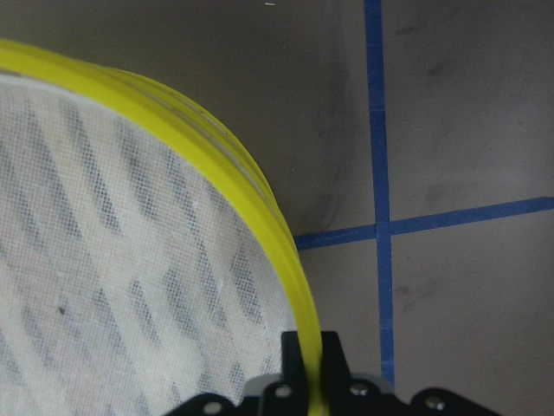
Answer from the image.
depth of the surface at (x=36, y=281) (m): 0.157
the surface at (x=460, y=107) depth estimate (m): 0.247
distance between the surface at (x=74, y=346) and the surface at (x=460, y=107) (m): 0.243
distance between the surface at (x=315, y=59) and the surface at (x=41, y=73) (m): 0.154
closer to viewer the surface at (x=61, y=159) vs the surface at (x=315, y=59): surface at (x=61, y=159)
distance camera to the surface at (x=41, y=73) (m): 0.107
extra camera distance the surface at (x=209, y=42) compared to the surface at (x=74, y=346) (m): 0.052
